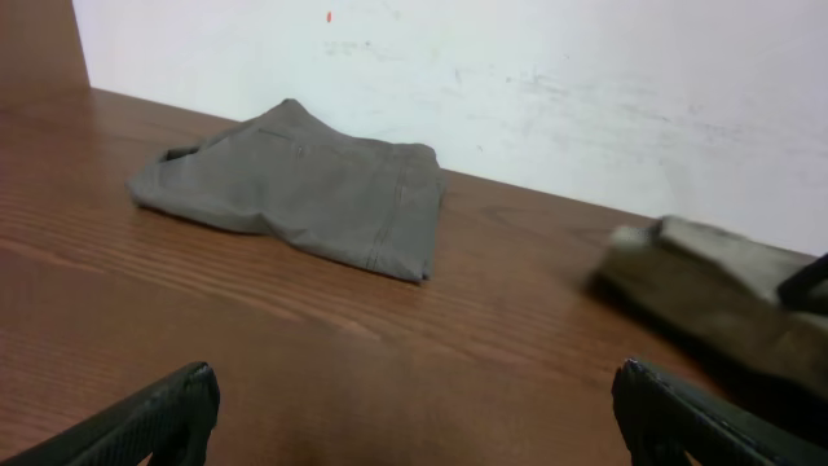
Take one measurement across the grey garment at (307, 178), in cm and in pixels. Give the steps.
Actual size ≈ 27.4 cm
Opposite edges: (193, 146), (437, 215)
Apparent size = √((437 - 193)² + (215 - 146)²) = 254 px
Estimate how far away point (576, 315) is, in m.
0.39
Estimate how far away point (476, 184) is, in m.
0.58
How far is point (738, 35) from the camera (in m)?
0.47
